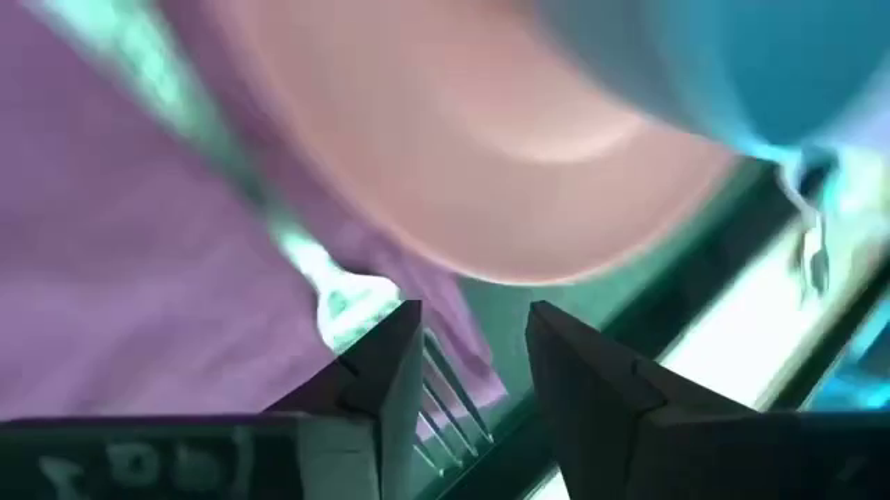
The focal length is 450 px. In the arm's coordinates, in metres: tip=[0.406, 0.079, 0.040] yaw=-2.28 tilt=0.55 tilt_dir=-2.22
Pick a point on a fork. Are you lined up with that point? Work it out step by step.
Fork: at (355, 304)
Where the gripper would land: (403, 270)
Gap right in the image ≈ -0.017 m
Gap up in the image ≈ -0.008 m
Image right, in the arm's axes = (cos(yaw), sin(yaw)) = (cos(-2.28), sin(-2.28)) = (-0.651, -0.759)
Image up, in the arm's axes = (-sin(yaw), cos(yaw)) = (0.759, -0.651)
Move = gap right · image right + gap up · image up = -0.017 · (-0.651, -0.759) + (-0.008) · (0.759, -0.651) = (0.005, 0.018) m
Goal = tip + move = (0.406, 0.079) + (0.005, 0.018) = (0.411, 0.097) m
Distance to move = √(0.005² + 0.018²) = 0.019 m
Lined up (within 0.02 m)? 0.019 < 0.02, so yes
